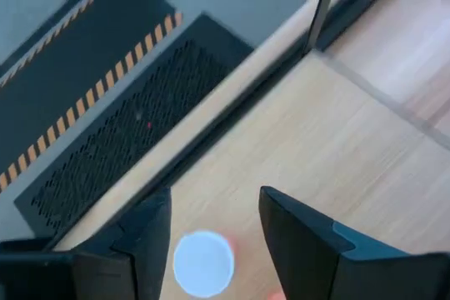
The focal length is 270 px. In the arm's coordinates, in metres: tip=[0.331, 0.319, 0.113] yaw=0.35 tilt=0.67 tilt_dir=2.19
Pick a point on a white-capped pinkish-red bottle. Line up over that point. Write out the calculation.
White-capped pinkish-red bottle: pixel (204, 262)
Going straight down, the gripper lands at: (229, 212)
Offset right in the image ~ -0.007 m
Offset up in the image ~ -0.025 m
Image right, in the arm's axes = (cos(yaw), sin(yaw)) = (cos(0.35), sin(0.35)) = (0.939, 0.343)
Image up, in the arm's axes = (-sin(yaw), cos(yaw)) = (-0.343, 0.939)
Move = offset right * image right + offset up * image up = -0.007 * (0.939, 0.343) + (-0.025) * (-0.343, 0.939) = (0.002, -0.026) m
Goal = tip + move = (0.331, 0.319) + (0.002, -0.026) = (0.333, 0.293) m
Length of the move = sqrt(0.002**2 + (-0.026)**2) = 0.026 m
Lined up before the move (within 0.02 m)? 0.026 >= 0.02, so no
